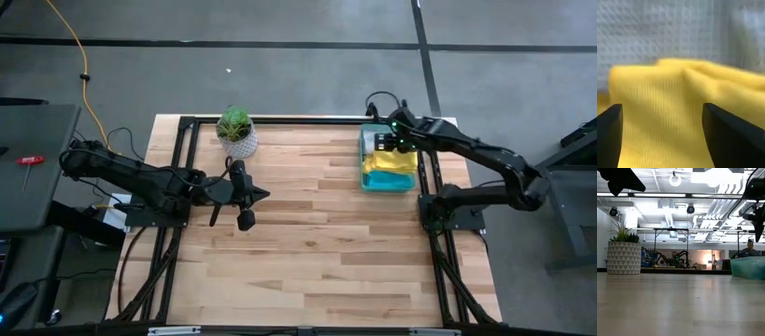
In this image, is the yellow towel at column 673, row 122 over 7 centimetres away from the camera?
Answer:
yep
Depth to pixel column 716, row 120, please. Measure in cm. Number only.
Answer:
9
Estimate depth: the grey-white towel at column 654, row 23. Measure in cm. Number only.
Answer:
20
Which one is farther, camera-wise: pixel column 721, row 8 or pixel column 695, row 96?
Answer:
pixel column 721, row 8
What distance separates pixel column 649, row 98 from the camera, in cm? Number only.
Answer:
16
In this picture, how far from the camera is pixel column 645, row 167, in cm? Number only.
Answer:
17
